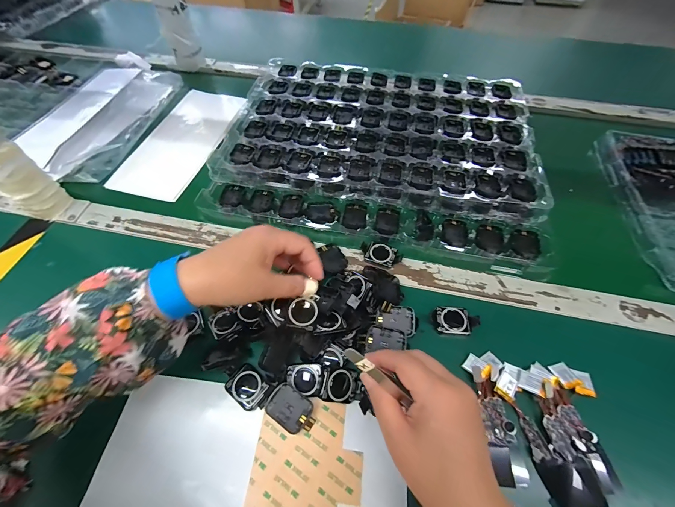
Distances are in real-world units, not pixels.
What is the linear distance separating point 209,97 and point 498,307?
2.239 feet

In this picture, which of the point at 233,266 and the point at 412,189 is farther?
the point at 412,189

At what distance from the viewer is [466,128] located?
49.3cm

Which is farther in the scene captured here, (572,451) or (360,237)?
(360,237)

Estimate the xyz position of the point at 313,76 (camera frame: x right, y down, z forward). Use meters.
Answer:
(-0.048, -0.353, 0.583)

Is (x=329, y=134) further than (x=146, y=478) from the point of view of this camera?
Yes

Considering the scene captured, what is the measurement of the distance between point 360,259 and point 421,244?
0.284 feet

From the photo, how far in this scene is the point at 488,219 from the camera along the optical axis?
1.352 ft

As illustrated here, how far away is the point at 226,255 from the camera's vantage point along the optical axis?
9.09 inches

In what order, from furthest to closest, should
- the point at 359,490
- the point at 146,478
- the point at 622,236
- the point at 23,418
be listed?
the point at 622,236
the point at 146,478
the point at 359,490
the point at 23,418

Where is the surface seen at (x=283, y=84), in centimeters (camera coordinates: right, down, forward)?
(-10.3, -32.5, 56.4)

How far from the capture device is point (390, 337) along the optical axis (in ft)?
1.02

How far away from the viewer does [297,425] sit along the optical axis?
281 mm

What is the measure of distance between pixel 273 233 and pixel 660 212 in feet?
1.85

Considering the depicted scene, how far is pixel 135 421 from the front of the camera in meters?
0.30

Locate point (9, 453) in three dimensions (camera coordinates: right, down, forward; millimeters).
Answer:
(-226, 138, 202)

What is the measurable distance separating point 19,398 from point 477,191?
50.4 centimetres

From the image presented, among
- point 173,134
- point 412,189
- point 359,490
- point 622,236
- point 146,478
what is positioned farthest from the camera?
point 173,134

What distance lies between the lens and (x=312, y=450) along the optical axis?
0.28m

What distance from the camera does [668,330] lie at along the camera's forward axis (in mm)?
344

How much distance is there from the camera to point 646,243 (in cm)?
40.8

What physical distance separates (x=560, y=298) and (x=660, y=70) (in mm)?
1636

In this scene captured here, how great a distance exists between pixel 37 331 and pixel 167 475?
210mm
